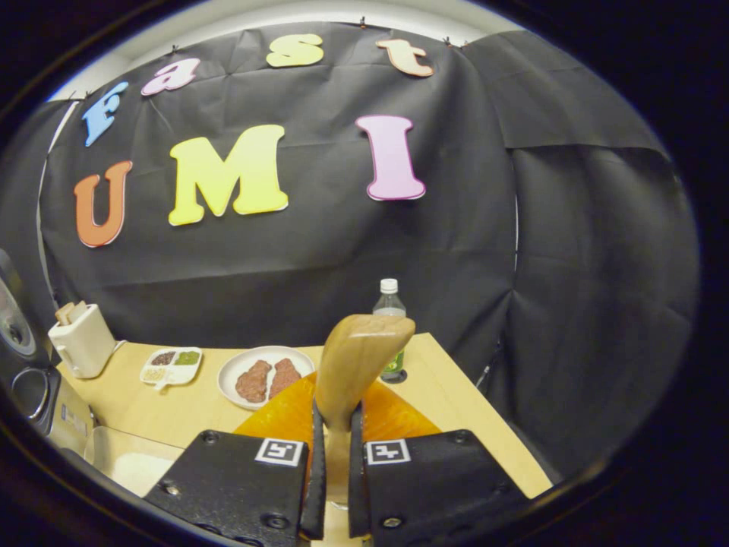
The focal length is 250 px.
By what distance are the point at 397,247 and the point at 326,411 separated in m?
0.62

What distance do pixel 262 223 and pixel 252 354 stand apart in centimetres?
38.2

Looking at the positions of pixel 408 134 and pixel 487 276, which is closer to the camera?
pixel 408 134

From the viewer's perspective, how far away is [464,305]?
0.78 m

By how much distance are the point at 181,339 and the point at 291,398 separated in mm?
738

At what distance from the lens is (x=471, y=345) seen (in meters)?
0.84

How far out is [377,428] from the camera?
0.08m

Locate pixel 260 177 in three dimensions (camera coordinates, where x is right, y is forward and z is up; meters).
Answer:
(-0.278, 0.577, 0.303)

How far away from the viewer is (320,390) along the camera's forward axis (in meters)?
0.09

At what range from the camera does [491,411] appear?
324mm

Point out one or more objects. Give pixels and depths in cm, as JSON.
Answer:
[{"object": "wooden spoon", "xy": [353, 364], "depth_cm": 8.9}, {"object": "green bottle", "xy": [390, 302], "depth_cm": 43.3}]

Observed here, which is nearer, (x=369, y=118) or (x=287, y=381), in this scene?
(x=287, y=381)

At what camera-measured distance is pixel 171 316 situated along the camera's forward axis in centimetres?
55.9

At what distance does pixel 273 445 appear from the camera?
0.06 meters

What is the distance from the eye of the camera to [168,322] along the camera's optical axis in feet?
1.83

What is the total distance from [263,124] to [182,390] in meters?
0.81

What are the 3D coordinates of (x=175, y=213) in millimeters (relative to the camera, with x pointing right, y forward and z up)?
(-529, 520, 203)

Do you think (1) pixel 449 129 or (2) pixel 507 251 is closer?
(1) pixel 449 129
